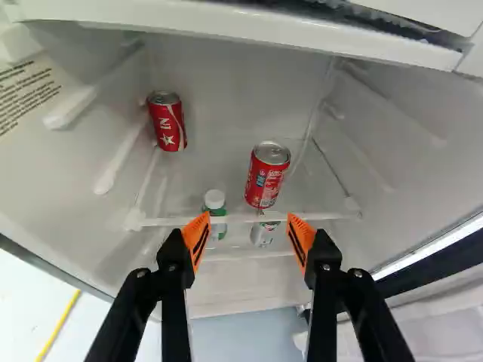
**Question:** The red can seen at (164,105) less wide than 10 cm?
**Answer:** yes

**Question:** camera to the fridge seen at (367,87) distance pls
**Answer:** 31.0 cm

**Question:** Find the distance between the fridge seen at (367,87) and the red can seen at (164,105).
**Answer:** 35.5 cm

